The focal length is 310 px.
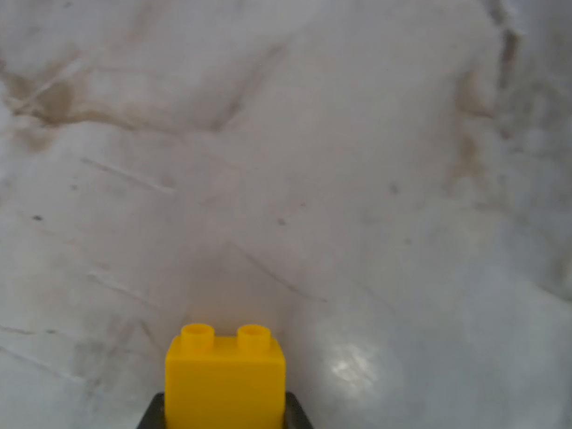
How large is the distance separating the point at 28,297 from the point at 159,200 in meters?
0.05

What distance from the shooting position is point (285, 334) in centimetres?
9.7

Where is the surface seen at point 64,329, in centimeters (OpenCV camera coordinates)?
(-7.0, 3.4, 8.7)

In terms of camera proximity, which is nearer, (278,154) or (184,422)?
(184,422)

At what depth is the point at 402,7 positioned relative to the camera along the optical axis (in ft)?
0.34

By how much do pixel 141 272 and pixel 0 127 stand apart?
0.06m

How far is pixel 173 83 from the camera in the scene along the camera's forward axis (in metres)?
0.09

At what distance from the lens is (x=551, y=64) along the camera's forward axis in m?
0.11

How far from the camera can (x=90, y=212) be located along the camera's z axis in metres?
0.09

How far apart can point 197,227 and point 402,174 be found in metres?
0.06

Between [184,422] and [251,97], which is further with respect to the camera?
[251,97]

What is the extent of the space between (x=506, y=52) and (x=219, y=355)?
0.11m

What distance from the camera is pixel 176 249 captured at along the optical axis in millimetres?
92

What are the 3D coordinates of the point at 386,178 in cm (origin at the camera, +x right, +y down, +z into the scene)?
(2.8, -1.0, 10.1)

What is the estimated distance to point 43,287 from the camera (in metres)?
0.09

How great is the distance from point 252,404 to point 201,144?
0.07 m

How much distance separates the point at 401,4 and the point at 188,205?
8.3cm

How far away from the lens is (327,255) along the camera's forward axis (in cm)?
9.9

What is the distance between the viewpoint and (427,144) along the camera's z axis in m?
0.10

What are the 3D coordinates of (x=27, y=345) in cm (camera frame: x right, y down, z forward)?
(-8.2, 3.9, 8.5)

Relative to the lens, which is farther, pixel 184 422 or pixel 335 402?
pixel 335 402
